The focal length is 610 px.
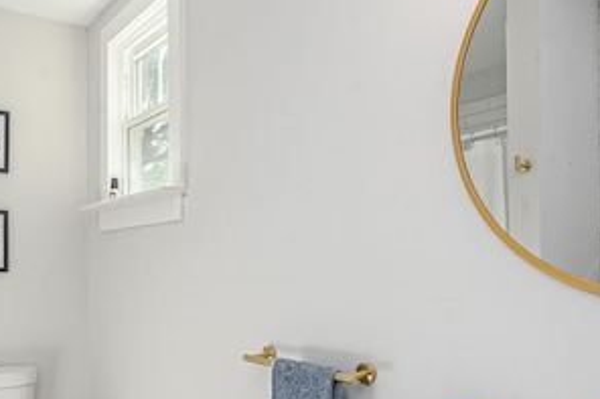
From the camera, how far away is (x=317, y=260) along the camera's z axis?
5.08 feet

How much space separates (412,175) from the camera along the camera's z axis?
1.35m

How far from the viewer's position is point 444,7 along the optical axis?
1326mm

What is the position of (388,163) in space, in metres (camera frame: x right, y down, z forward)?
(0.19, -0.07, 1.40)

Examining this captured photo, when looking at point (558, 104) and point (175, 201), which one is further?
point (175, 201)

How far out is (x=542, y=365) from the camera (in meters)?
1.09

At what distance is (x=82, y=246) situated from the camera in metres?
2.76

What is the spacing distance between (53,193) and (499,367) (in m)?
2.18

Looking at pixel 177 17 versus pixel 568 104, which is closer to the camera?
pixel 568 104

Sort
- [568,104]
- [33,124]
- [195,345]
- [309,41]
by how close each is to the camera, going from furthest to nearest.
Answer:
[33,124] → [195,345] → [309,41] → [568,104]

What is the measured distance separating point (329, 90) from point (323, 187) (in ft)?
0.78

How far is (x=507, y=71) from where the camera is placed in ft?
3.90

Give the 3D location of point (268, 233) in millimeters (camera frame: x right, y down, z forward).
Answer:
(-95, 101, 1708)

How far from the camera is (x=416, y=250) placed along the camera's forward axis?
1.32 metres

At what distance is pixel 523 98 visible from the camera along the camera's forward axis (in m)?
1.16

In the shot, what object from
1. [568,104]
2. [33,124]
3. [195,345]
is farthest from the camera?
[33,124]

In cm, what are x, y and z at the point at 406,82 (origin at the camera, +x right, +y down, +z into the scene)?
(22, -24, 138)

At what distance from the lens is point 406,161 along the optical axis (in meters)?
1.36

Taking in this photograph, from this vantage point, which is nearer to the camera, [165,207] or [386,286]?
[386,286]

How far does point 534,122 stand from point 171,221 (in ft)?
4.32

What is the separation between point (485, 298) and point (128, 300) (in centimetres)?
160

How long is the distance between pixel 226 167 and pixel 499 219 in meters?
0.94

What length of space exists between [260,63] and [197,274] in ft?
2.29
